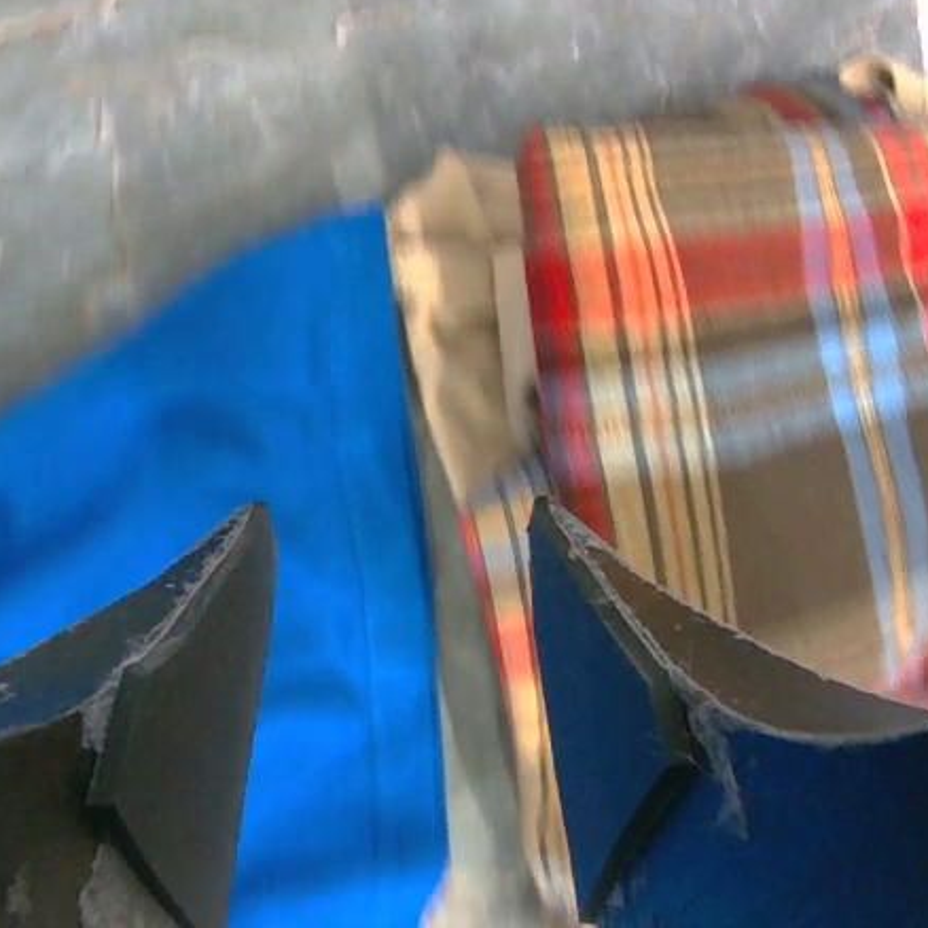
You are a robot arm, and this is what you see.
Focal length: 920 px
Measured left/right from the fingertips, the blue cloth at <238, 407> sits 4.2 centimetres left.
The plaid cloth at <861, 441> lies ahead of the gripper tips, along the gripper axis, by 5.5 centimetres.
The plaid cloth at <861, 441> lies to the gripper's right.
